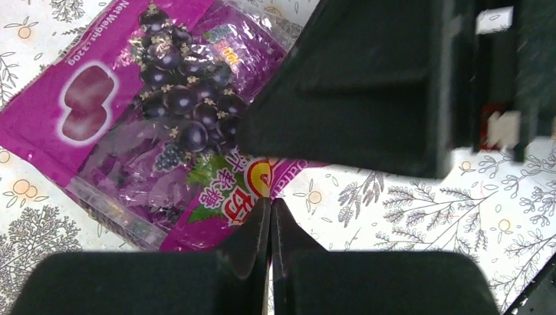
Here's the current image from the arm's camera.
Report the point-to-point distance between point (222, 131) and point (192, 224). Give it in millimetres. Answer: 50mm.
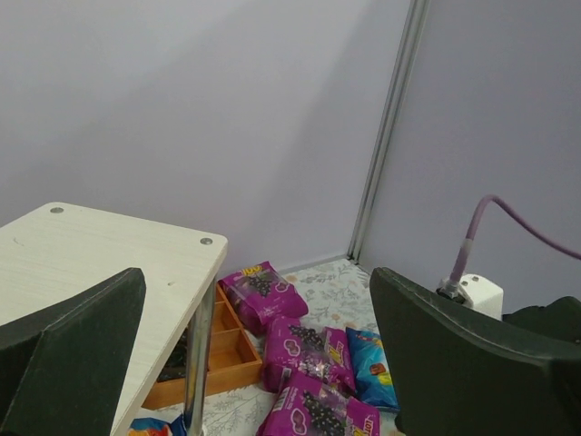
Report the point-to-point distance between point (505, 163) and point (380, 295). Give it in millimetres. Answer: 810mm.
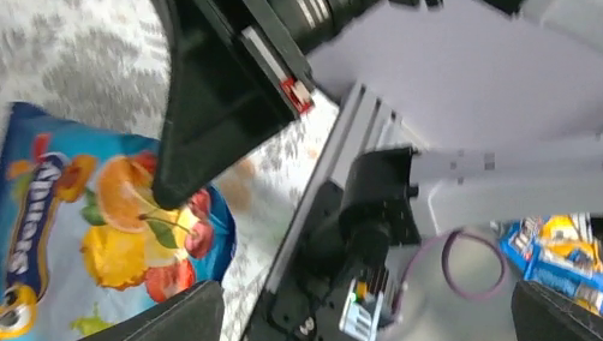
Report the point-to-point distance between point (113, 298) and point (84, 148). Give it in millimetres. Answer: 86mm.
